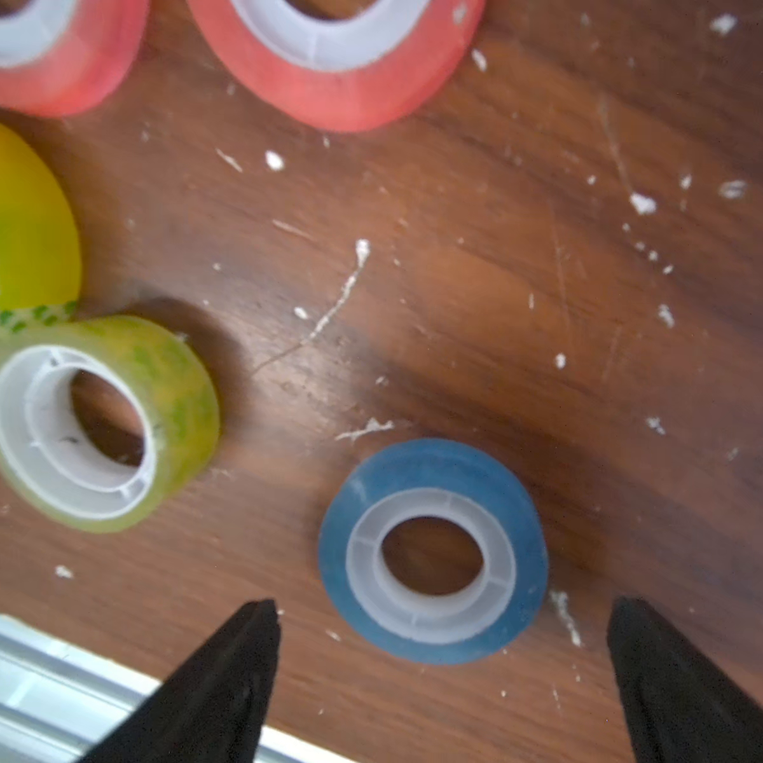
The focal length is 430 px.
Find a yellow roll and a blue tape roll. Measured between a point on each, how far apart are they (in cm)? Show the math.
Yellow roll: at (6, 181), depth ≈ 8.5 cm
Blue tape roll: at (426, 478), depth ≈ 9.7 cm
Gap across the image ≈ 10.2 cm
Depth gap = 9.7 − 8.5 = 1.2 cm
Total distance = √(gap across the image² + depth gap²) = √(10.2² + 1.2²) = 10.3 cm
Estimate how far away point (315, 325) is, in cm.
9.9
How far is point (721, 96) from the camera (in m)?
0.081
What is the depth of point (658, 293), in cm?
9.0
